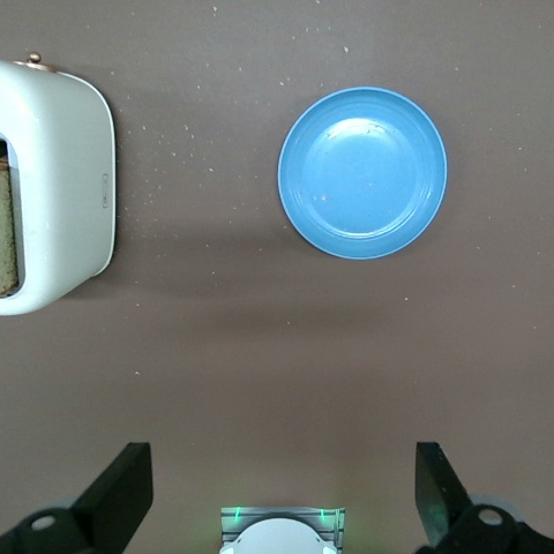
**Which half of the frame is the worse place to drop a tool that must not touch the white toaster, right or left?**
left

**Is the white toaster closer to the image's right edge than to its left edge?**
no

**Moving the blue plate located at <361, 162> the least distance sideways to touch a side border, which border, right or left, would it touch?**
right

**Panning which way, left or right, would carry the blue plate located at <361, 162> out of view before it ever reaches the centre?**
left

